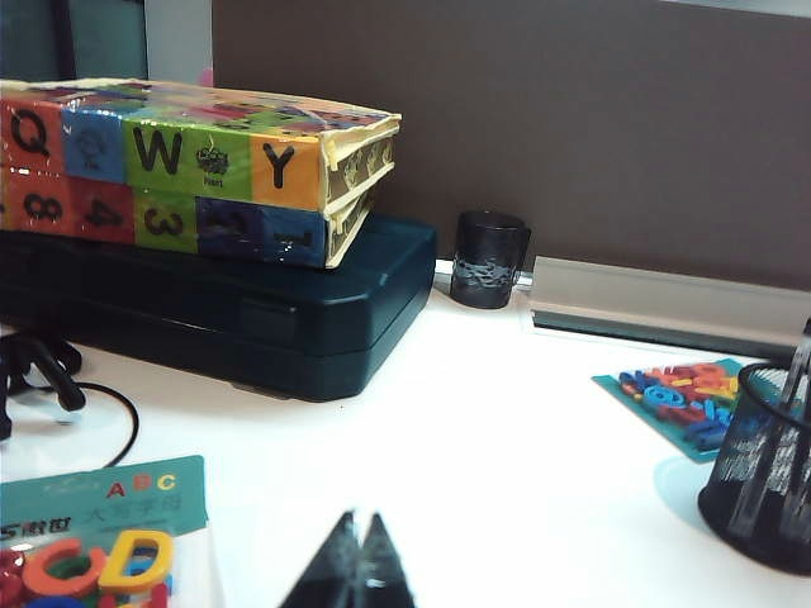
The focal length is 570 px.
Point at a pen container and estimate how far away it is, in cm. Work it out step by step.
Location: (755, 494)
Edge pixels: (754, 365), (754, 559)
Apparent span = 559 − 365 = 194 px
True span ≈ 11.6 cm
Distance from the camera = focal length × true span ÷ apparent span = 570 × 11.6 ÷ 194 = 34.1 cm
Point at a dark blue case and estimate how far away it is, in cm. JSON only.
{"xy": [297, 332], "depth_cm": 42.7}
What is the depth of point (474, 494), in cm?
37.3
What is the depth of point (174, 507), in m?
0.294
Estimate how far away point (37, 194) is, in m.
0.457
